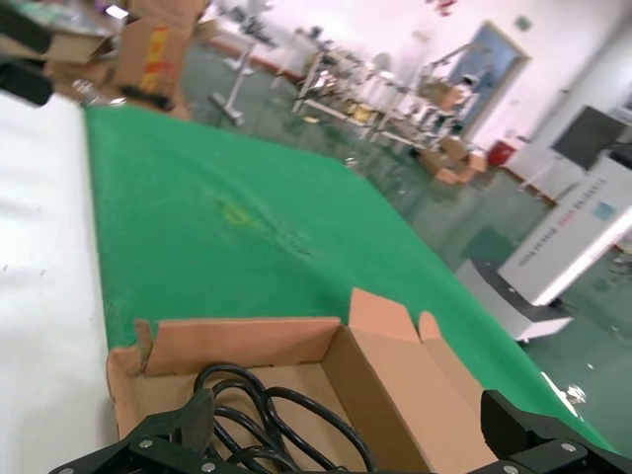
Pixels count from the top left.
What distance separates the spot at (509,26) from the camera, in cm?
506.6 centimetres.

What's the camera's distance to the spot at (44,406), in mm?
252 millimetres.

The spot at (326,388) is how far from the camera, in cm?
36.8 centimetres.

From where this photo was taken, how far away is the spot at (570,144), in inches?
221.8 inches.

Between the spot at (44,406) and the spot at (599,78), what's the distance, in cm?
719.0 centimetres.

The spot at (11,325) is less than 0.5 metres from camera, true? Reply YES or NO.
YES.

